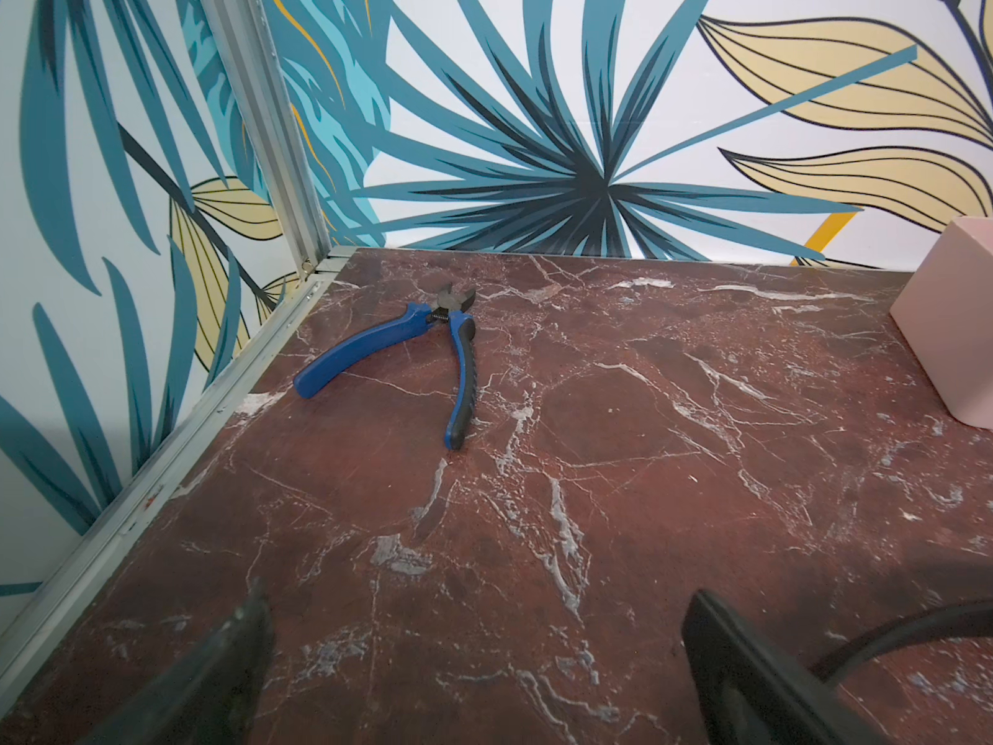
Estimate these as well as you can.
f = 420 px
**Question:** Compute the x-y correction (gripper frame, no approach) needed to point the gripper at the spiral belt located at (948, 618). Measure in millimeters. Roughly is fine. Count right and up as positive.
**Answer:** [195, -76]

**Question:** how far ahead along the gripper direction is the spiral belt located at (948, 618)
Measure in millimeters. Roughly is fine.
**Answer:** 48

